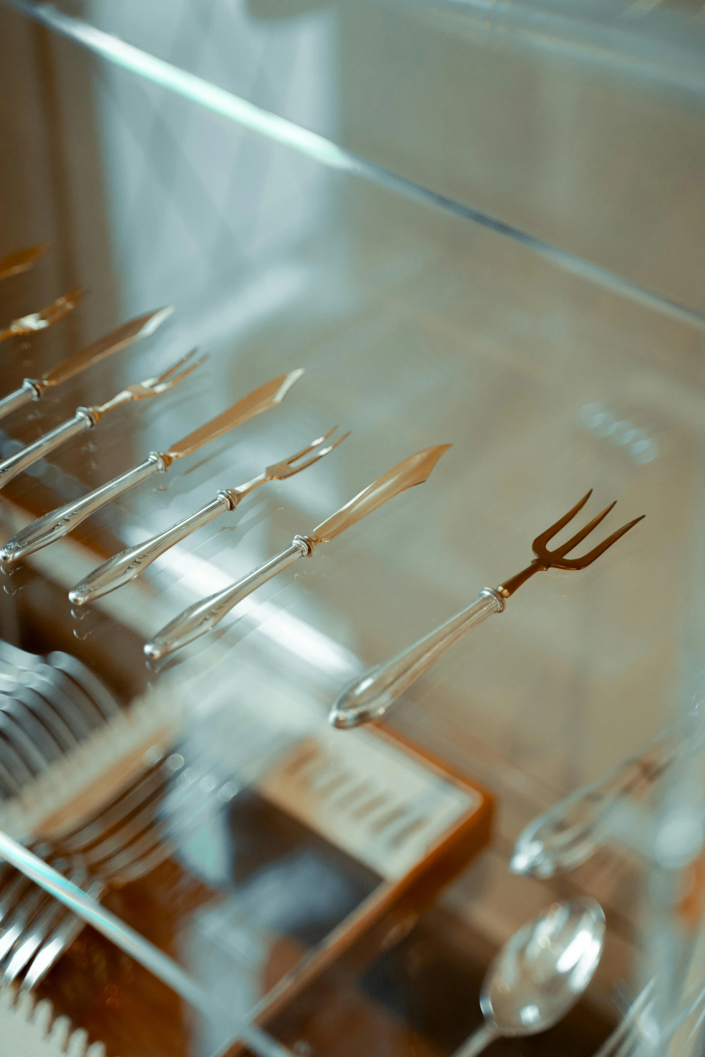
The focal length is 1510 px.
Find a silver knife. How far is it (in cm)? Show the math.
Location: (295, 552)
Opposite edges: (146, 653), (447, 447)
Apparent span = √((447 − 146)² + (653 − 447)²) = 365 px
Physical span ≈ 14.9 cm
Distance from the camera = focal length × physical span ÷ apparent span = 1510 × 14.9 ÷ 365 = 61.6 cm
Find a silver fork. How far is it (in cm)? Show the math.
Location: (187, 526)
Opposite edges: (71, 599), (348, 435)
Apparent span = √((348 − 71)² + (599 − 435)²) = 322 px
Physical span ≈ 13.1 cm
Distance from the camera = focal length × physical span ÷ apparent span = 1510 × 13.1 ÷ 322 = 61.4 cm
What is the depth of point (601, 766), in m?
0.57
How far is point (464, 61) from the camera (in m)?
0.76
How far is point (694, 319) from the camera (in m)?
0.72
